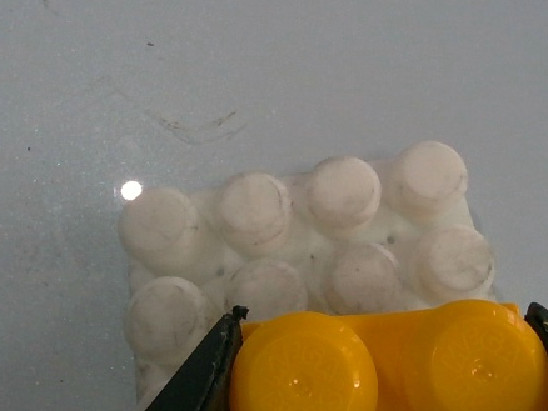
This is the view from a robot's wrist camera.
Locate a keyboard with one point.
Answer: I don't see the keyboard anywhere in the frame.
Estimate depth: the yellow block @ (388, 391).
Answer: Roughly 9.3cm from the viewpoint.
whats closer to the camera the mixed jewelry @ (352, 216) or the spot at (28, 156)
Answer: I'd need a view that shows the mixed jewelry, and this one doesn't.
